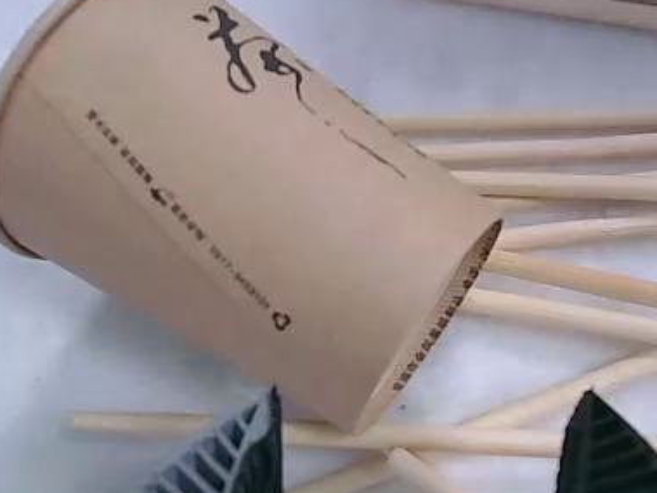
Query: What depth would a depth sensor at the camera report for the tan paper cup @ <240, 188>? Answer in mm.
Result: 121 mm
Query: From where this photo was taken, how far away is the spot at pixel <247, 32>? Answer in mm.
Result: 132 mm
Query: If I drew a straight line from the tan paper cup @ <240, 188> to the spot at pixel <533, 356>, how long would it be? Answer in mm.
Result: 78 mm
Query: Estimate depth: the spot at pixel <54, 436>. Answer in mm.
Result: 180 mm
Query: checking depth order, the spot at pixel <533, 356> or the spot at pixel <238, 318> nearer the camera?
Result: the spot at pixel <238, 318>
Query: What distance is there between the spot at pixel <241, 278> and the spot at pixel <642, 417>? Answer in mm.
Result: 89 mm
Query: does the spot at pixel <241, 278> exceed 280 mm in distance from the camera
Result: no
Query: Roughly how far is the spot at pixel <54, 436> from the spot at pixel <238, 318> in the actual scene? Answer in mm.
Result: 81 mm
